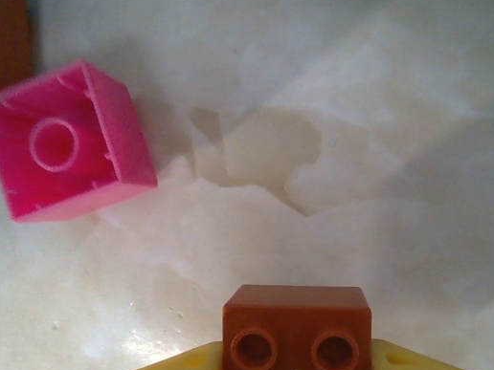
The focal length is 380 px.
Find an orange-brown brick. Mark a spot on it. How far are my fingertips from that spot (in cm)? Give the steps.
Where the fingertips would meet: at (292, 361), depth: about 9.3 cm
Orange-brown brick: at (297, 341), depth: about 8.5 cm
Ahead = object depth - fingertip depth = 8.5 - 9.3 = -0.8 cm
Right of the fingertips: about 0.1 cm
Down from the fingertips: about -0.8 cm
Straight-line distance = sqrt(ahead^2 + right^2 + down^2) = sqrt((-0.8)^2 + 0.1^2 + (-0.8)^2) = 1.1 cm
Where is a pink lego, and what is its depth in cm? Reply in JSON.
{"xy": [67, 145], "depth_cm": 9.8}
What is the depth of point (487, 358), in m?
0.104
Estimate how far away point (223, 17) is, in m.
0.109
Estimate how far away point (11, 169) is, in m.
0.094
